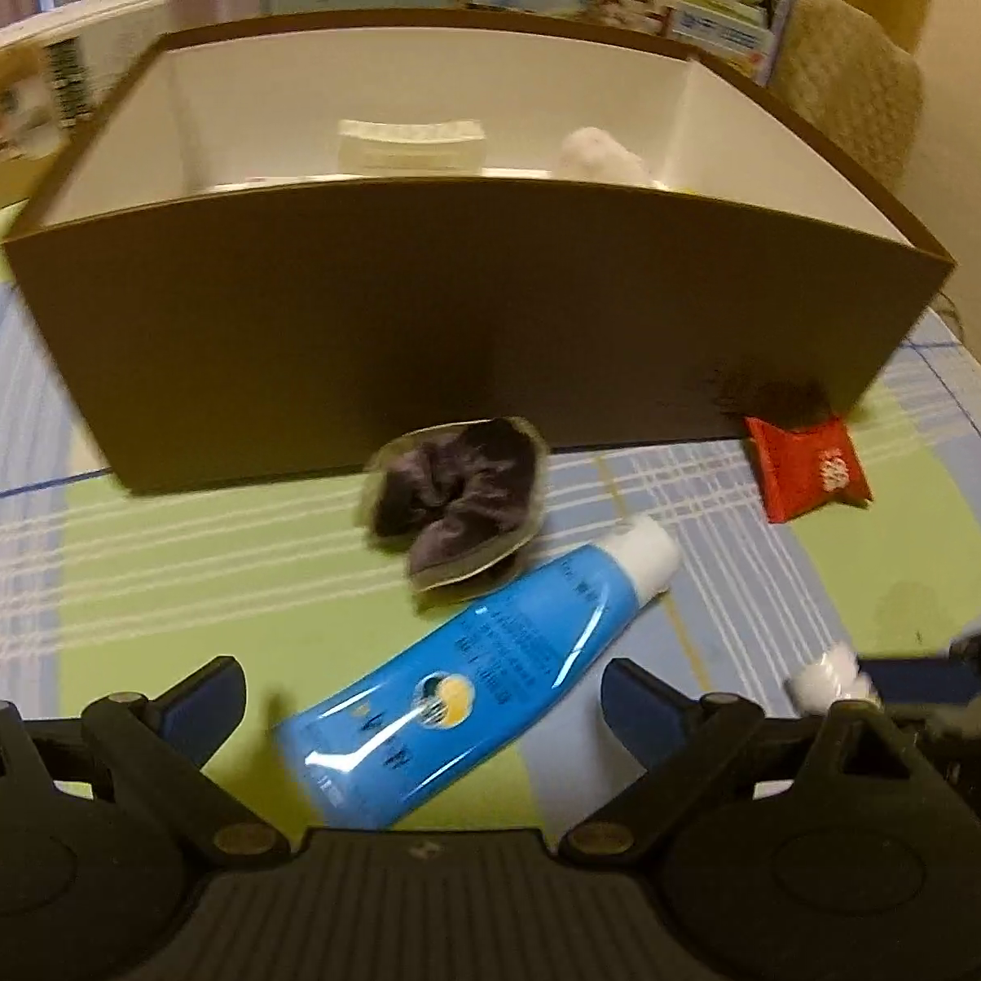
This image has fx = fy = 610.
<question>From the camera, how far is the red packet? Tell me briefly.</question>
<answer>Around 0.223 m.</answer>
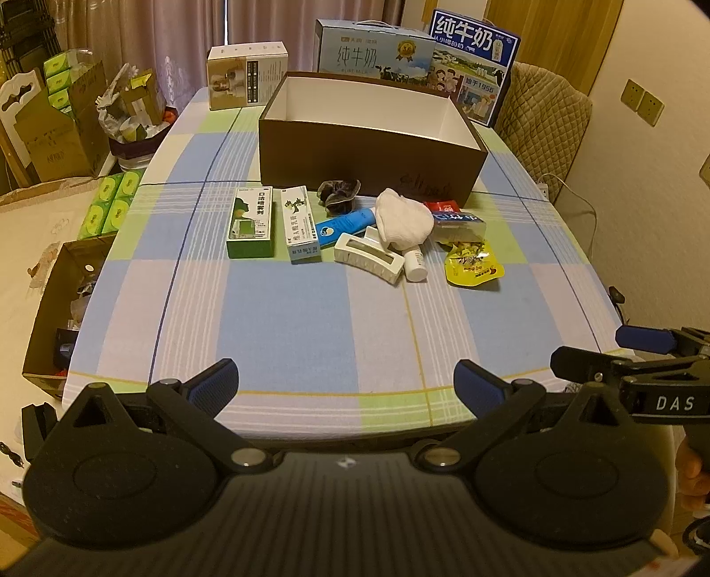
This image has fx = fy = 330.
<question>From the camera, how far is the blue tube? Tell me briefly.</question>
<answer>Around 0.450 m.</answer>
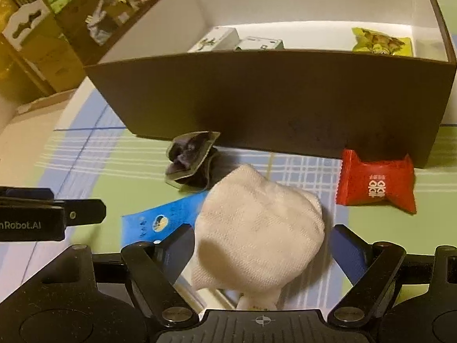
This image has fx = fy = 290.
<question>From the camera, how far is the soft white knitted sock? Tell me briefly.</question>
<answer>Around 0.183 m.</answer>
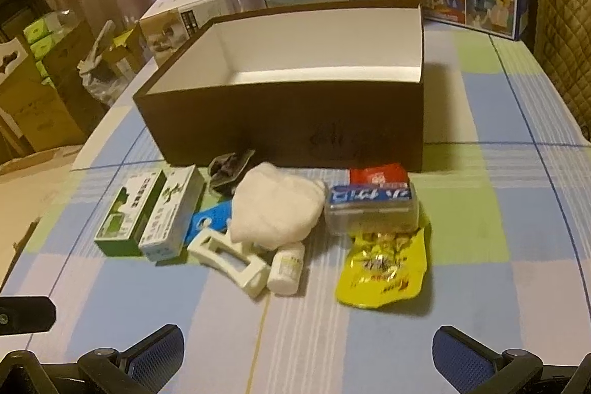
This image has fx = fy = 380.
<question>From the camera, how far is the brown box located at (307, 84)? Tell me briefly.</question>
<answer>Around 0.355 m.</answer>
